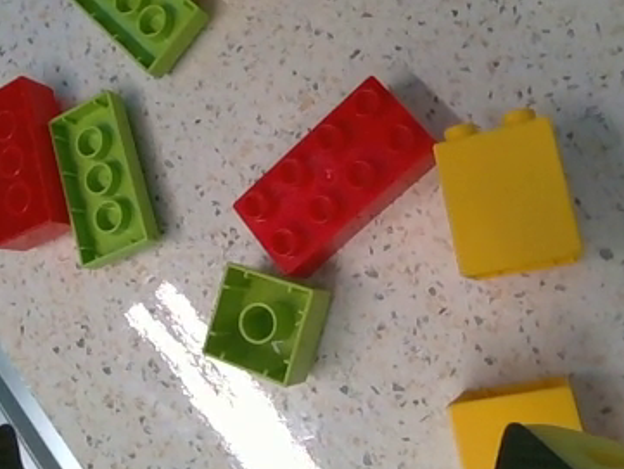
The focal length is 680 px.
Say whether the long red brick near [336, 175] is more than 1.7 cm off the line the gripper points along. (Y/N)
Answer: Y
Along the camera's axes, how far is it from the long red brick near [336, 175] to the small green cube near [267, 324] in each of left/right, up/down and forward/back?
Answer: 2.2 cm left, 4.8 cm down and 0.6 cm forward
